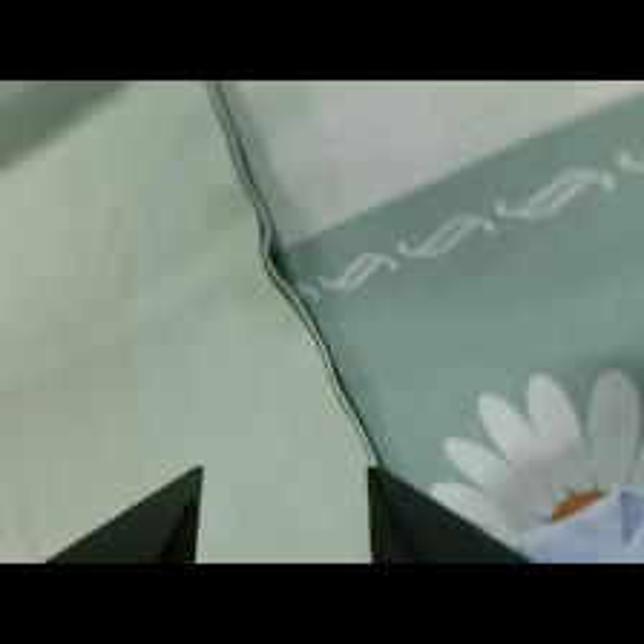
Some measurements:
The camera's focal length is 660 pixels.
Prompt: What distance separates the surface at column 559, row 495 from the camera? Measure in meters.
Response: 0.208

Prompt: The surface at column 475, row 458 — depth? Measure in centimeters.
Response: 22.3

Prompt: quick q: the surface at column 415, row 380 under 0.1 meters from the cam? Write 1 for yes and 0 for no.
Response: 0

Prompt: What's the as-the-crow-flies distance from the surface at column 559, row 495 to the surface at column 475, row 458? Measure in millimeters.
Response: 28

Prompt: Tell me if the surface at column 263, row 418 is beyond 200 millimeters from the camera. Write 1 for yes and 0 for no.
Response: 1

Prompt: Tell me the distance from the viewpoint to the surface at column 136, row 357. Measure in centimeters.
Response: 31.9

